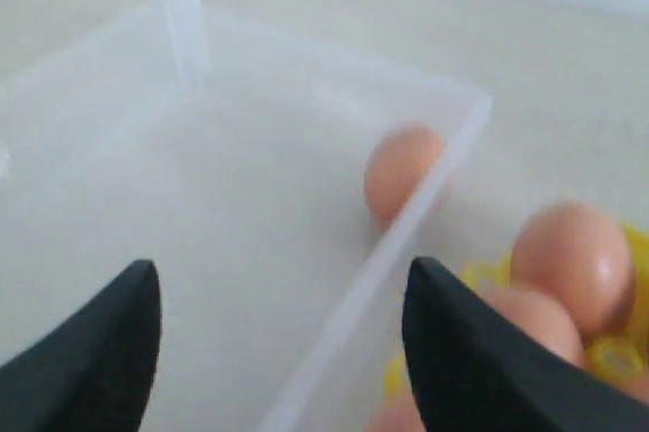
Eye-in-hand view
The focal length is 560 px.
How far up or down in the gripper frame must the TCP shift to be aligned with the yellow tray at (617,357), in cm? Count down as positive.
Answer: +6.1
How far to the side of the end effector does the yellow tray lie, in cm? Positive means right.
Answer: +11.4
Compute the distance along the gripper's forward axis from the finger tips to the yellow tray. [cm]
Answer: 5.1
fingers to the brown egg at (572,255) how far
[cm]
Answer: 13.3
